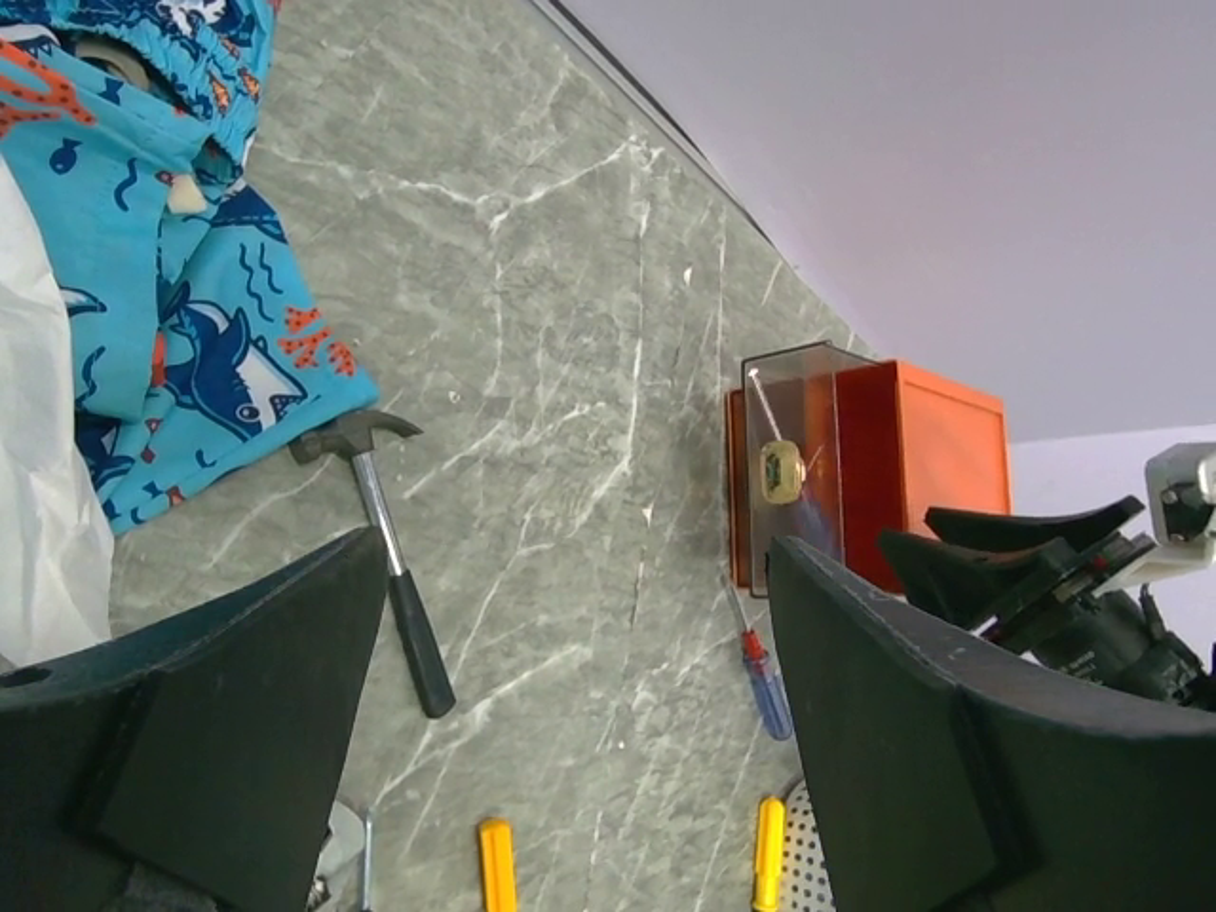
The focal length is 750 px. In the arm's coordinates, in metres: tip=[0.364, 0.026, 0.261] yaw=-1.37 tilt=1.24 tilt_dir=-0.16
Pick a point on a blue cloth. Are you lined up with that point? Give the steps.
Blue cloth: pixel (209, 360)
Going straight down, the gripper lands at: (183, 579)
Error right in the picture ≈ -0.004 m
Error up in the picture ≈ 0.096 m
Picture right, in the arm's axes = (cos(yaw), sin(yaw)) = (cos(-1.37), sin(-1.37)) = (0.199, -0.980)
Picture up, in the arm's axes = (-sin(yaw), cos(yaw)) = (0.980, 0.199)
Move = error right * picture right + error up * picture up = -0.004 * (0.199, -0.980) + 0.096 * (0.980, 0.199) = (0.093, 0.023) m
Target = tip + move = (0.364, 0.026) + (0.093, 0.023) = (0.457, 0.049) m
Length of the move = sqrt(0.093^2 + 0.023^2) = 0.096 m
Lined up (within 0.02 m)? 0.096 >= 0.02, so no
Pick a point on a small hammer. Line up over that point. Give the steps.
Small hammer: pixel (344, 436)
Going straight down, the gripper lands at: (183, 579)
Error right in the picture ≈ 0.060 m
Error up in the picture ≈ 0.071 m
Picture right, in the arm's axes = (cos(yaw), sin(yaw)) = (cos(-1.37), sin(-1.37)) = (0.199, -0.980)
Picture up, in the arm's axes = (-sin(yaw), cos(yaw)) = (0.980, 0.199)
Move = error right * picture right + error up * picture up = 0.060 * (0.199, -0.980) + 0.071 * (0.980, 0.199) = (0.082, -0.045) m
Target = tip + move = (0.364, 0.026) + (0.082, -0.045) = (0.446, -0.019) m
Length of the move = sqrt(0.082^2 + (-0.045)^2) = 0.094 m
Lined up already (within 0.02 m)? 0.094 >= 0.02, so no
